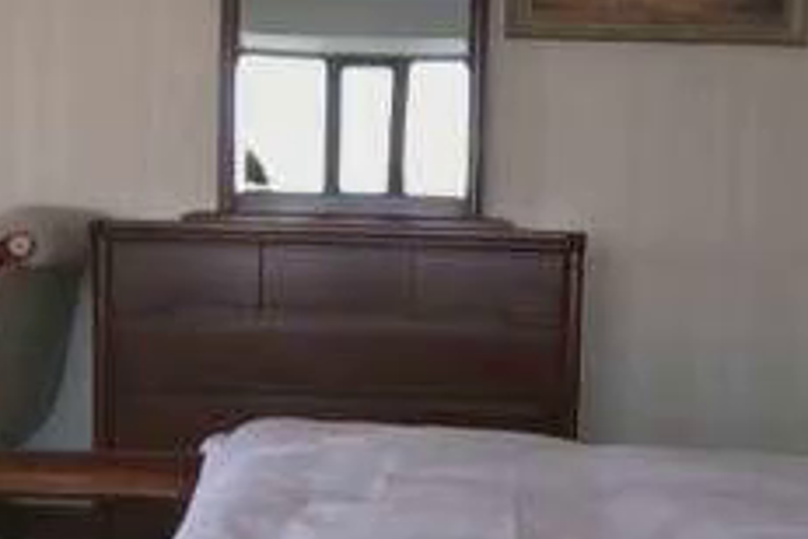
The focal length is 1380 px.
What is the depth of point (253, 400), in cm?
323.0
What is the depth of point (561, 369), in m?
3.22
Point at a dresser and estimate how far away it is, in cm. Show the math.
Position in the image: (229, 320)
Opposite edges: (96, 334), (578, 334)
Apparent size = 578 - 96 = 482 px
Real size ≈ 112.5 cm
Distance from the camera = focal length × real size / apparent size = 1380 × 112.5 / 482 = 322.1 cm
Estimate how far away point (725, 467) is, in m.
1.56
